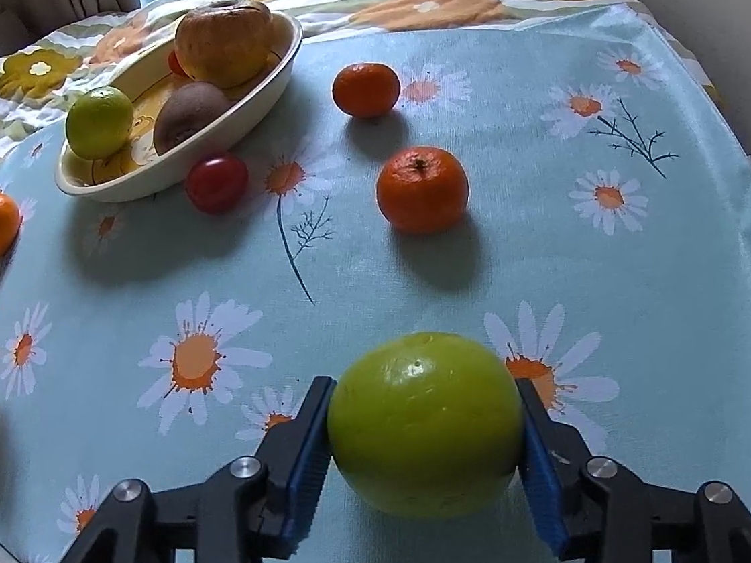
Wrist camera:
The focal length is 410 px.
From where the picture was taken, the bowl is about 0.167 m away.
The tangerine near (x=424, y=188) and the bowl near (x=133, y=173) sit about 0.149 m from each other.
